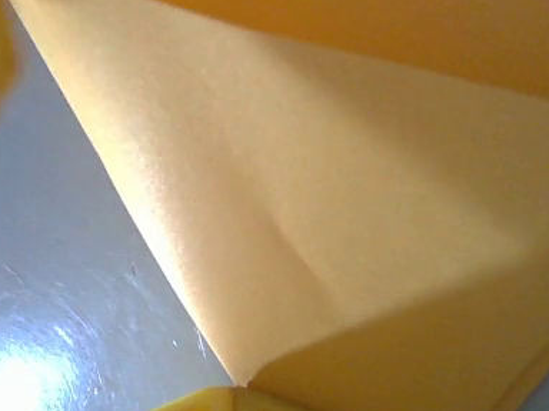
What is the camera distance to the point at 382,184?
0.217ft

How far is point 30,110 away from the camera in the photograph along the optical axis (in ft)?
0.34

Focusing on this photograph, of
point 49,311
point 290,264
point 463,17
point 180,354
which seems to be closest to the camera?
point 463,17

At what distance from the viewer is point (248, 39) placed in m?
0.07

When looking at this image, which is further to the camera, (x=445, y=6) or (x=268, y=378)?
(x=268, y=378)

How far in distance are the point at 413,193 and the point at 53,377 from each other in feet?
0.34

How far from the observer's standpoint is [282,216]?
0.247ft

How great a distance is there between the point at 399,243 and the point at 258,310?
2.6 cm

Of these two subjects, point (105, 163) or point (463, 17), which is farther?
point (105, 163)

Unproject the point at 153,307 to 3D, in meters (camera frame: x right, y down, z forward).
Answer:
(-0.022, 0.019, 0.100)

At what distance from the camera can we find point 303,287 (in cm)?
7.7

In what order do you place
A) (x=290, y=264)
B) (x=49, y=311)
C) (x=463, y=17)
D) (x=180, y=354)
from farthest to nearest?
(x=49, y=311) → (x=180, y=354) → (x=290, y=264) → (x=463, y=17)

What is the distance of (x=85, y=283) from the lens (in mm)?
111

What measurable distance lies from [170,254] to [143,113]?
0.02 metres

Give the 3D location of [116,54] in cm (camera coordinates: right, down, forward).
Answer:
(-2.4, -2.3, 8.3)

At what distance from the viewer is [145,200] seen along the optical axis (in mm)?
90

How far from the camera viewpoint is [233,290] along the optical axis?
85 mm

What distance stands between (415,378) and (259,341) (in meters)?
0.02

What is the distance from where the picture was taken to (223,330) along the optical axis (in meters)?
0.09

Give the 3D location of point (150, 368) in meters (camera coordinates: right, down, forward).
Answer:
(-0.024, 0.032, 0.106)

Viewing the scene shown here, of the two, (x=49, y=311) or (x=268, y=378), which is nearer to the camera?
(x=268, y=378)
